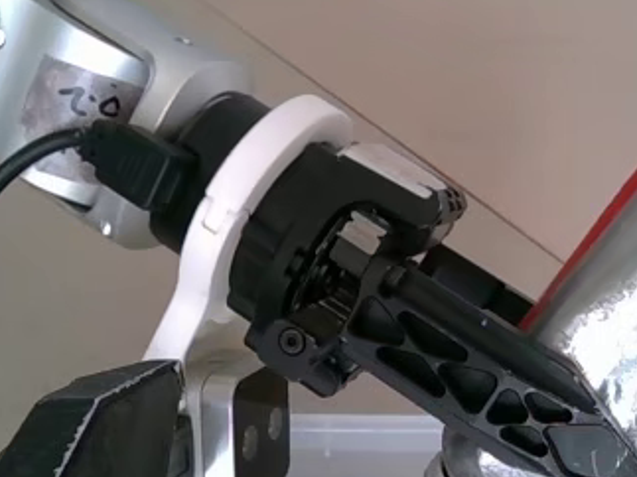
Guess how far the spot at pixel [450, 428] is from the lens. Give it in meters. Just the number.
0.187

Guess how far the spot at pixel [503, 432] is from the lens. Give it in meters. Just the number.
0.163

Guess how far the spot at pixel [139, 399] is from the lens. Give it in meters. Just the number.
0.087

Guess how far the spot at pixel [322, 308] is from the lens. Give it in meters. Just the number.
0.183

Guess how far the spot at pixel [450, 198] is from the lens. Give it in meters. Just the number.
0.192

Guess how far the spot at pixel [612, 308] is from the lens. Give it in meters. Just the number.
0.163

